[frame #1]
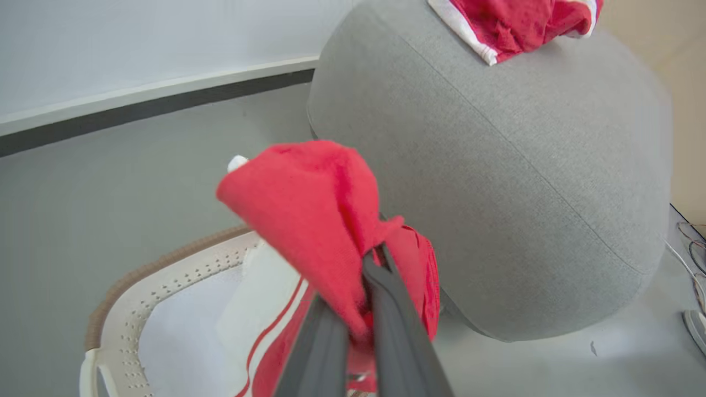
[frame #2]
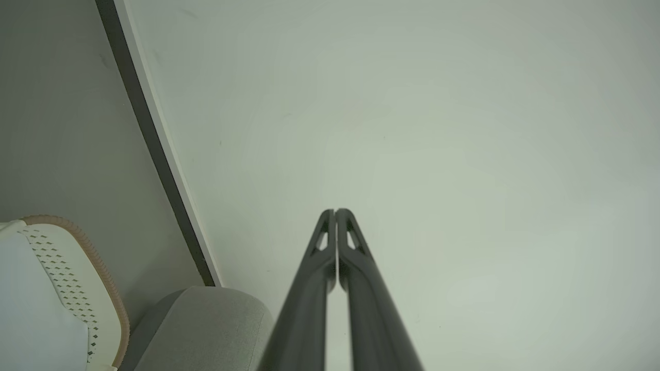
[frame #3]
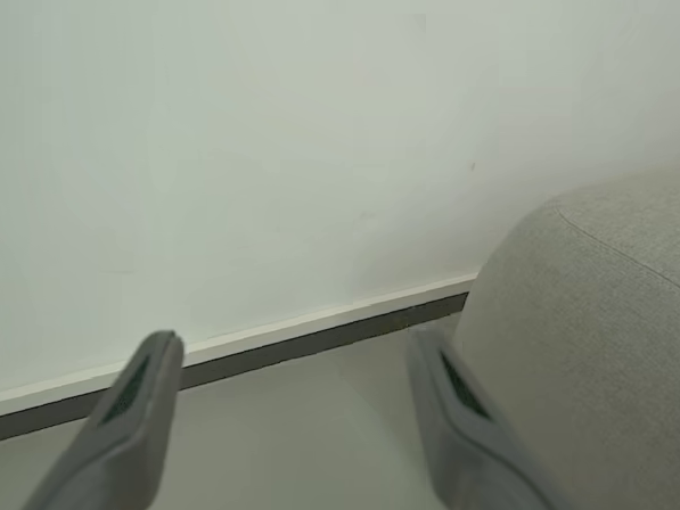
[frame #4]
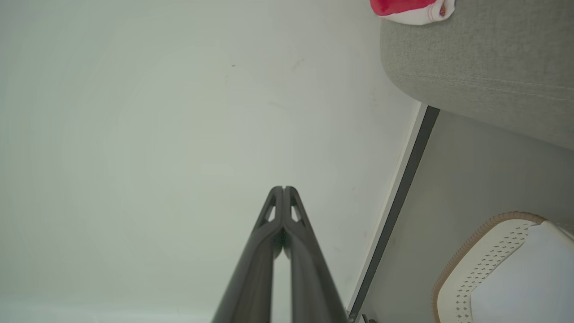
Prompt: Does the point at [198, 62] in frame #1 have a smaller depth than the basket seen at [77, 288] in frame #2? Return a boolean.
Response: false

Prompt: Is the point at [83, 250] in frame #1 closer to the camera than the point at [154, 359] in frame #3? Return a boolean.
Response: false

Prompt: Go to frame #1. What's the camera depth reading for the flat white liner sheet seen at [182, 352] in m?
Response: 0.320

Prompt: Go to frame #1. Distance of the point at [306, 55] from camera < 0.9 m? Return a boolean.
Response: true

